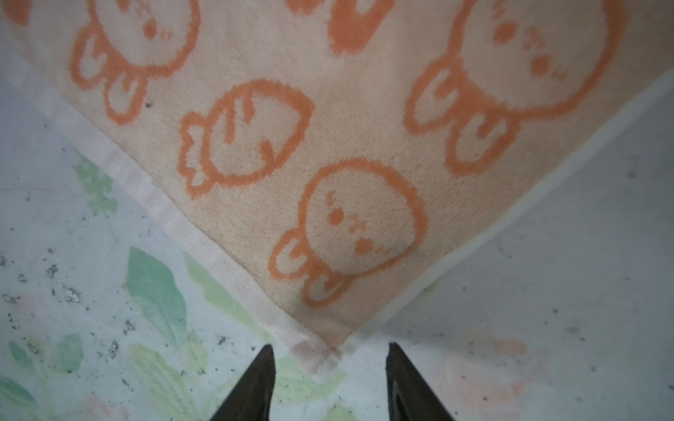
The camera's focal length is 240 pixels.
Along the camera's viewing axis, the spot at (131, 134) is 105 millimeters out.
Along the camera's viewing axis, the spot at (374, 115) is 88 millimeters out.
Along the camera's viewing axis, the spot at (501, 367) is 102 millimeters out.
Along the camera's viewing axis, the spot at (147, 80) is 99 millimeters out.
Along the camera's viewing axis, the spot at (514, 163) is 84 millimeters out.
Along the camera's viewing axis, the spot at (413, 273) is 99 millimeters out.
